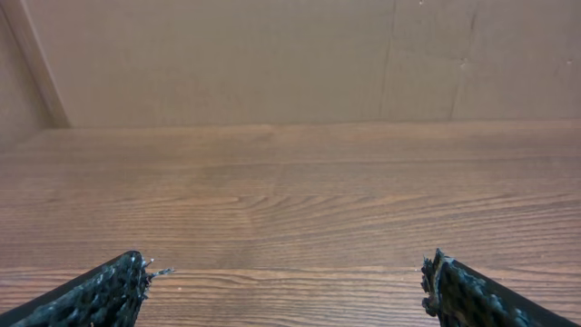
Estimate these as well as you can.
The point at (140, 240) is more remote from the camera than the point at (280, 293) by 66 mm.
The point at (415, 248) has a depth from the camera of 316 mm.
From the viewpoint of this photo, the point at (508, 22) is 522 mm away.
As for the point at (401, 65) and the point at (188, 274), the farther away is the point at (401, 65).
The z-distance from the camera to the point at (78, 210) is 391 mm.
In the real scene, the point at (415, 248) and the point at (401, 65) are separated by 379 mm, point to point.
